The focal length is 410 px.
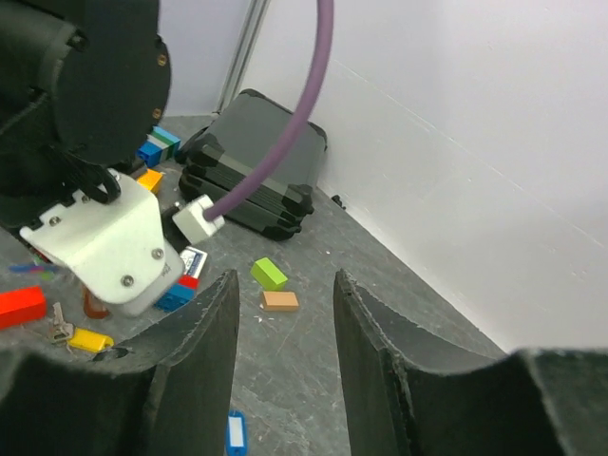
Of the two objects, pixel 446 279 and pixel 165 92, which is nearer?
pixel 165 92

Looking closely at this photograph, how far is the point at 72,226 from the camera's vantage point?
20.0 cm

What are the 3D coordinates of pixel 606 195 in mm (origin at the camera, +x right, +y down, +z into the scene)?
(449, -49, 619)

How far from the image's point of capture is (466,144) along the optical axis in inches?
28.78

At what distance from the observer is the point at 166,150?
0.728m

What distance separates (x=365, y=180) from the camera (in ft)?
2.860

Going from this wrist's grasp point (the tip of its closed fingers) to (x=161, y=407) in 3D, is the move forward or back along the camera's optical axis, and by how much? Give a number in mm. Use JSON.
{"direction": "back", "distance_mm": 93}

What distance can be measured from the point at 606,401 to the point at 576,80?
73.3 cm

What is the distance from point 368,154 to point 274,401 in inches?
21.58

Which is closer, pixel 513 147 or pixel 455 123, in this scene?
pixel 513 147

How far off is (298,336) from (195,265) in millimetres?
171

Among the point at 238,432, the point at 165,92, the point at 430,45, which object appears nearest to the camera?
the point at 165,92

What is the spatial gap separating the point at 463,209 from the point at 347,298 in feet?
2.307

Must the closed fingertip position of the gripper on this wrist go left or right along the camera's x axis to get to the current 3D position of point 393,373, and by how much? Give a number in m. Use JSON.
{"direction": "right", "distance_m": 0.020}

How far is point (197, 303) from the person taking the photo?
108 mm

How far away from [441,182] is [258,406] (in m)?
0.523

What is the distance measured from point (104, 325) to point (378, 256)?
0.507 m

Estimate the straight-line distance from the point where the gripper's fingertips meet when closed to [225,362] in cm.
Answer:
4.6

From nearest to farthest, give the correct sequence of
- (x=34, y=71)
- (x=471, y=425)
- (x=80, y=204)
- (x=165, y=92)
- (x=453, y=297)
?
(x=471, y=425)
(x=34, y=71)
(x=165, y=92)
(x=80, y=204)
(x=453, y=297)

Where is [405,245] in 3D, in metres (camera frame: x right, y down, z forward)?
(0.204, 0.036, 0.839)

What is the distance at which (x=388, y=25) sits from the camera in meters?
0.773

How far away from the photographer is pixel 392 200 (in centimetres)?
84.1

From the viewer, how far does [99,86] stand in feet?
0.455

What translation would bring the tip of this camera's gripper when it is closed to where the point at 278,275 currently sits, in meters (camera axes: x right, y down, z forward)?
(-0.030, 0.053, 0.449)

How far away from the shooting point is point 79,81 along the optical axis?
5.18 inches

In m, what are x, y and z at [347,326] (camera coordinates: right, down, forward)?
(0.011, 0.026, 0.108)

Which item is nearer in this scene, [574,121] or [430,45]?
[574,121]
